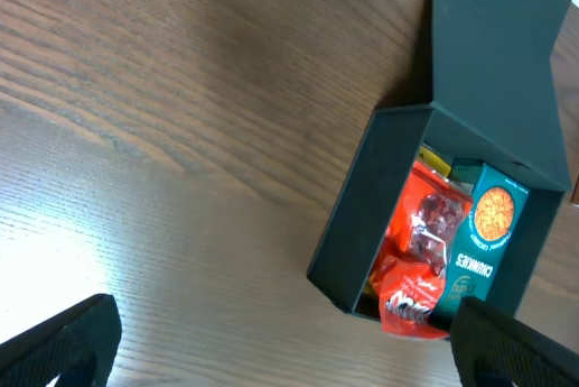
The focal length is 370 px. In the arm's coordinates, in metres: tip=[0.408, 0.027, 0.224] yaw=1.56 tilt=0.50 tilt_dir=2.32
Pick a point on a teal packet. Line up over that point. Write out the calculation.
Teal packet: at (500, 195)
Spot straight below the gripper: (180, 194)
Gap right in the image ≈ 0.316 m
Gap up in the image ≈ -0.007 m
Image right, in the arm's axes = (cos(yaw), sin(yaw)) = (cos(1.56), sin(1.56)) = (0.011, 1.000)
Image up, in the arm's axes = (-sin(yaw), cos(yaw)) = (-1.000, 0.011)
Move = gap right * image right + gap up * image up = 0.316 * (0.011, 1.000) + (-0.007) * (-1.000, 0.011) = (0.010, 0.316) m
Target = tip + move = (0.408, 0.027) + (0.010, 0.316) = (0.418, 0.343) m
Distance to move = sqrt(0.010^2 + 0.316^2) = 0.316 m
Lined up already (within 0.02 m)? 0.316 >= 0.02, so no
